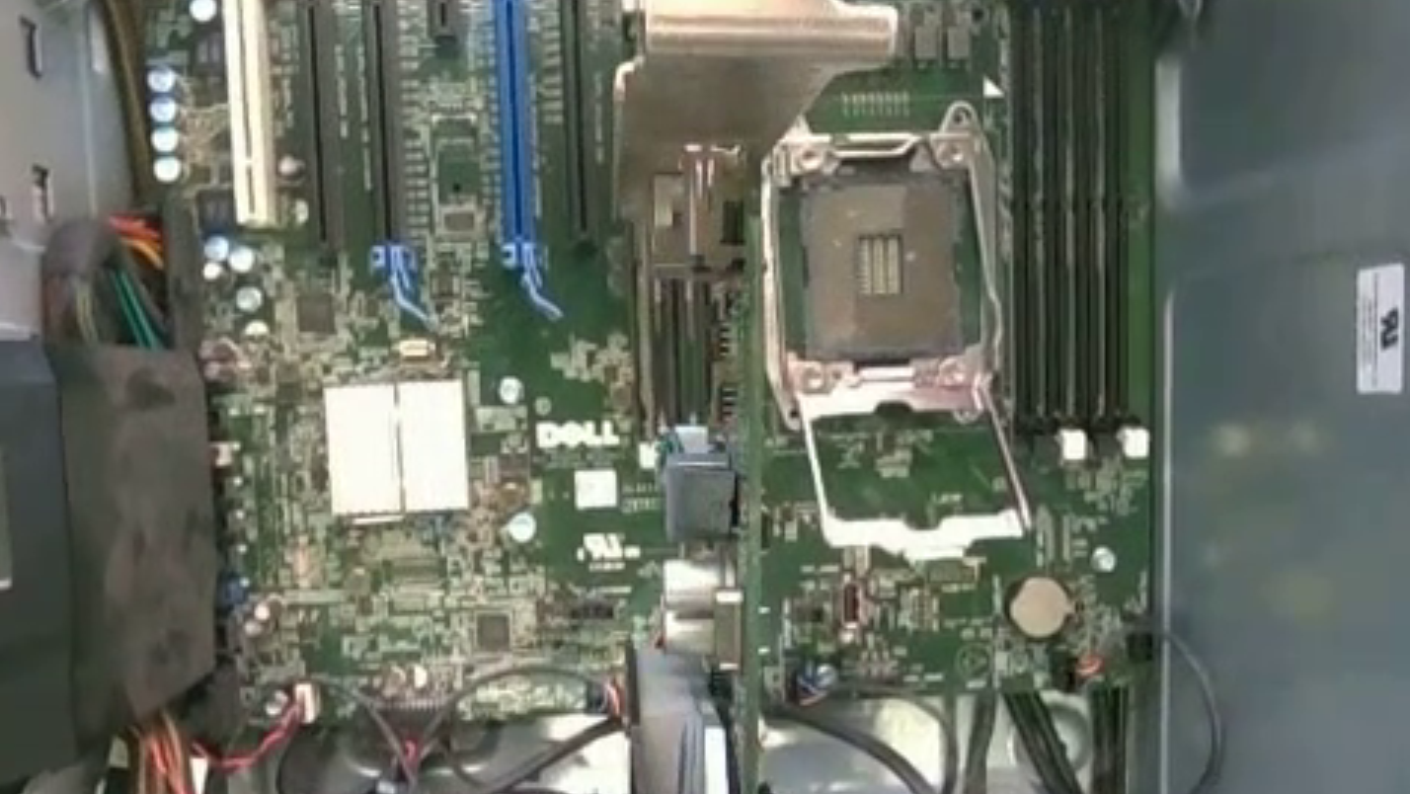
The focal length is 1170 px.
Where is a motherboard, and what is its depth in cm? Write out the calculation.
Pixel: (635, 318)
Edge pixels: (192, 236), (1146, 231)
Apparent span = √((1146 − 192)² + (236 − 231)²) = 954 px
Actual span ≈ 30.6 cm
Depth = focal length × actual span ÷ apparent span = 1170 × 30.6 ÷ 954 = 37.5 cm
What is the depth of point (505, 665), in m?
0.39
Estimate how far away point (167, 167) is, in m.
0.36
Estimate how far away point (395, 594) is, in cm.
38.2
